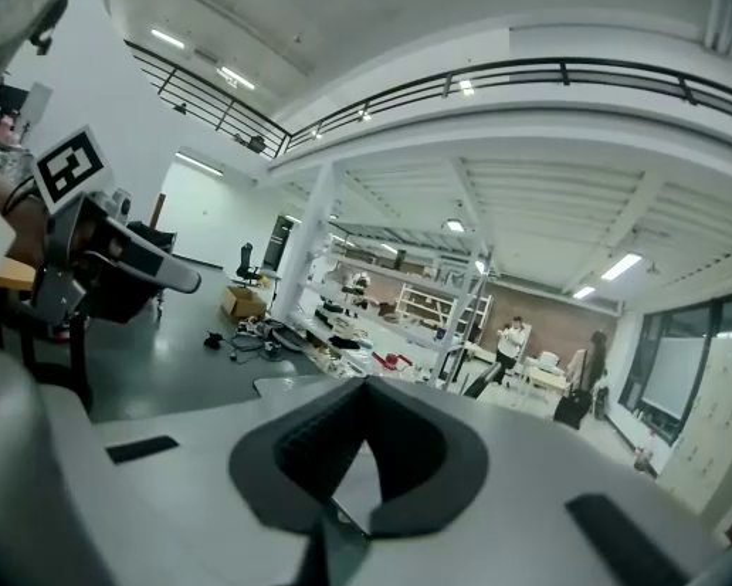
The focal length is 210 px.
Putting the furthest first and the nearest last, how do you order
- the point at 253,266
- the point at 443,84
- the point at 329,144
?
the point at 253,266 → the point at 329,144 → the point at 443,84

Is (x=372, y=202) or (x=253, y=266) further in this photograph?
(x=253, y=266)

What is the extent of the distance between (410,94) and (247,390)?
3.681m

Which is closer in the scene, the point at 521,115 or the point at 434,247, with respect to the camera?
the point at 521,115

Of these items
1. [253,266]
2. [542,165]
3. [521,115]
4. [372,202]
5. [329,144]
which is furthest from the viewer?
[253,266]

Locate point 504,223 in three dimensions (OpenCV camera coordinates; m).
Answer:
(2.265, -1.101, 3.024)

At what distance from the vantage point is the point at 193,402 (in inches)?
41.38

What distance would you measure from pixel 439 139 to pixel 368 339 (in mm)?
2175

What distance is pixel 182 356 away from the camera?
1.369 meters

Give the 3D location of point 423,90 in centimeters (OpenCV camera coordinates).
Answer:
(72.9, -251.2, 195.6)

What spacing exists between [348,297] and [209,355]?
1.395 metres

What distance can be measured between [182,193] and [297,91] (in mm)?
4381

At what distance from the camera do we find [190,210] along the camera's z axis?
419.8 cm

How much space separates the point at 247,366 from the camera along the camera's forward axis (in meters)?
1.666

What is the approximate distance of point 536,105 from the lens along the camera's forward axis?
0.982 metres

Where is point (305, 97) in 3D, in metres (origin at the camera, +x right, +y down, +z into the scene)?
(-1.666, -5.325, 4.378)

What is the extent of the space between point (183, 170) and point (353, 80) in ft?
15.113

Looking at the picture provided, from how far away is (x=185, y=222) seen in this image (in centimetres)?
419.8

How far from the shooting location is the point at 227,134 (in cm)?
360.1

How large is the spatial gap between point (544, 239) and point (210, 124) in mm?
6837

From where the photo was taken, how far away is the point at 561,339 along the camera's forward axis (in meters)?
4.292

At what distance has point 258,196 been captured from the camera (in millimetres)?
5281

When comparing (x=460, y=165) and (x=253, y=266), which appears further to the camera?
(x=253, y=266)
